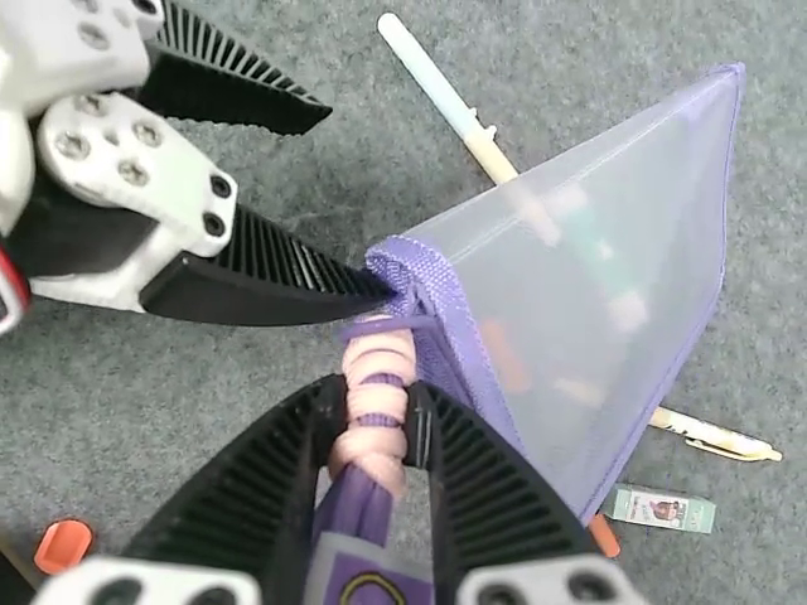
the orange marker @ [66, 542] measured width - 0.018 metres
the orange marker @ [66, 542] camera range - 0.242 metres
